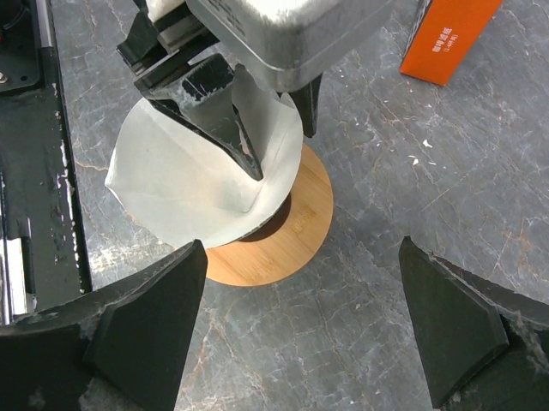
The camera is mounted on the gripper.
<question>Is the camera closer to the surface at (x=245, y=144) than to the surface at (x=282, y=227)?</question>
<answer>yes</answer>
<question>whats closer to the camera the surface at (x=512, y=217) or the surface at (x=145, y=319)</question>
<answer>the surface at (x=145, y=319)</answer>
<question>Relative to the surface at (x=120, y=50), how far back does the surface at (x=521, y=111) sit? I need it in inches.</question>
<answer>around 7.9 in</answer>
